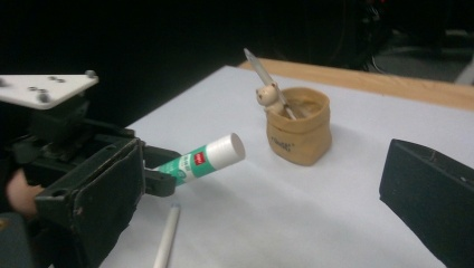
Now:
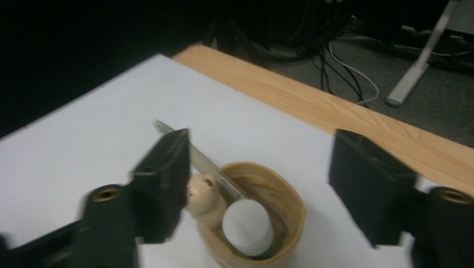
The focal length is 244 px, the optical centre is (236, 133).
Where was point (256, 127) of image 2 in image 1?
hidden
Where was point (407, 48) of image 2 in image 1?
[458, 51]
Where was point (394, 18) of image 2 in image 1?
[436, 24]
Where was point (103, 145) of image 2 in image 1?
[198, 116]
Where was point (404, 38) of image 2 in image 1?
[455, 42]
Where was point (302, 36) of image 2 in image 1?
[343, 54]
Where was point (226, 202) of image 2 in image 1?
[283, 104]
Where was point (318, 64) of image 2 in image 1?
hidden
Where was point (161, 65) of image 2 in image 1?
[229, 71]
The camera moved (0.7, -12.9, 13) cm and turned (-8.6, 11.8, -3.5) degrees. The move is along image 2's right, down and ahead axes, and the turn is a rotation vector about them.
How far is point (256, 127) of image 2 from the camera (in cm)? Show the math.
In image 1: hidden, so can't triangulate
Depth by eye ~ 32.1 cm
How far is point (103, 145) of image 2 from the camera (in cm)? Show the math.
In image 1: (198, 116)
Lens distortion: small
Without the rotation = (198, 116) rotated by (8.6, -11.8, 3.5) degrees = (145, 72)
Shift in y = 72 - 145 = -73 px
Pixels from centre = 72 - 133 = -61 px
Depth = (focal length * move down - pixels from centre * move ahead) / shift = (244 * (-12.9) - (-61) * 13) / (-73) = (-3147.6 - (-793)) / (-73) = -2354.6 / (-73) = 32.3 cm
